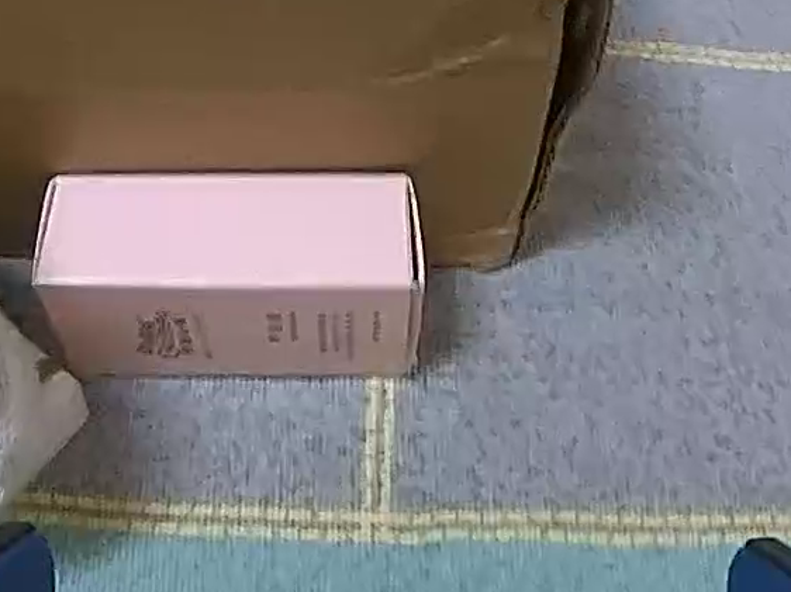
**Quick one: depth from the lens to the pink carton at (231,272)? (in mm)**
Roughly 211mm from the viewpoint.

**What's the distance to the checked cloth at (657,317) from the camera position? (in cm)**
Roughly 25.5cm.

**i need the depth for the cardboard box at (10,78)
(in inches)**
That's 7.6in.

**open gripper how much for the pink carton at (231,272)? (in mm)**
I'd put it at 45mm.

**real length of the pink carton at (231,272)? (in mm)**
81mm end to end.

